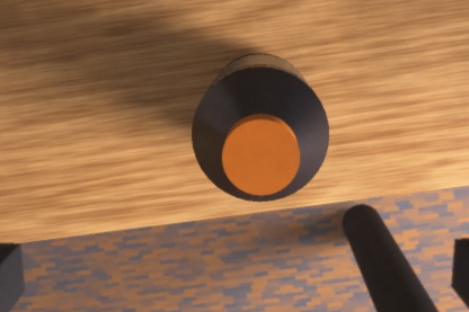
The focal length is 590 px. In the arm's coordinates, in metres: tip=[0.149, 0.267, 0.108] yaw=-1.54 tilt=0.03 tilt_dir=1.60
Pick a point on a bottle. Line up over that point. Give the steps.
Bottle: at (259, 130)
Spot straight below the gripper: (246, 167)
Error right in the image ≈ 0.005 m
Error up in the image ≈ 0.014 m
Image right, in the arm's axes = (cos(yaw), sin(yaw)) = (cos(-1.54), sin(-1.54)) = (0.031, -1.000)
Image up, in the arm's axes = (-sin(yaw), cos(yaw)) = (1.000, 0.031)
Move = error right * image right + error up * image up = 0.005 * (0.031, -1.000) + 0.014 * (1.000, 0.031) = (0.014, -0.005) m
Target = tip + move = (0.149, 0.267) + (0.014, -0.005) = (0.163, 0.262) m
Distance to move = sqrt(0.014^2 + (-0.005)^2) = 0.015 m
Lined up before moving (within 0.02 m)? 0.015 < 0.02, so yes
